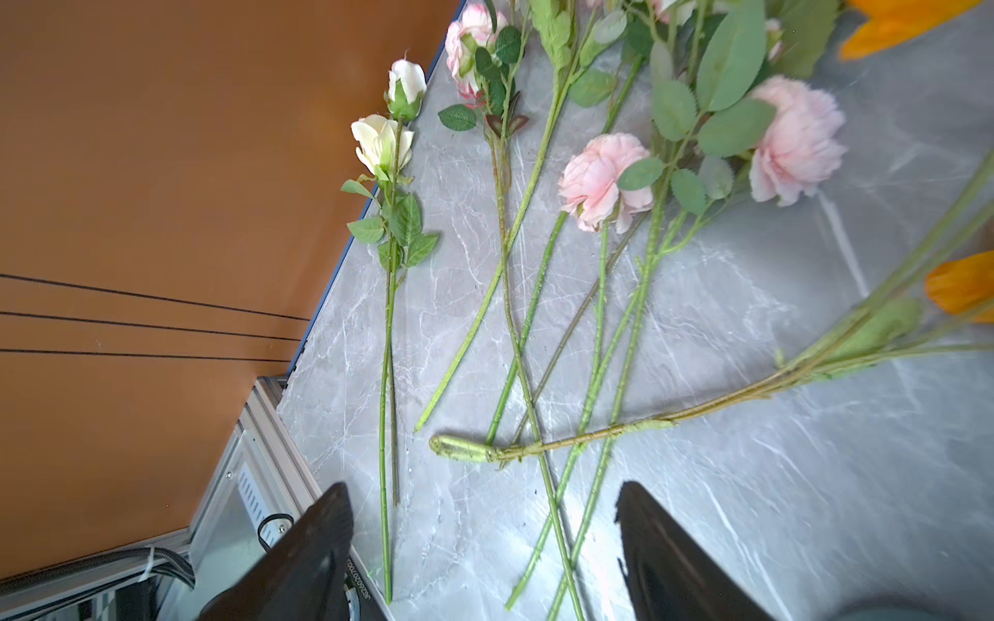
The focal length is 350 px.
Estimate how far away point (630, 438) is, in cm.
25.9
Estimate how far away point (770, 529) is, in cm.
21.2
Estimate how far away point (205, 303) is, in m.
0.436
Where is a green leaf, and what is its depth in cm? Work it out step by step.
Location: (733, 130)
Edges: (727, 109), (749, 148)
Apparent span = sqrt((749 - 727)^2 + (148 - 109)^2) = 45 px
Actual span ≈ 2.6 cm
Depth = focal length * actual span / apparent span = 350 * 2.6 / 45 = 20.2 cm
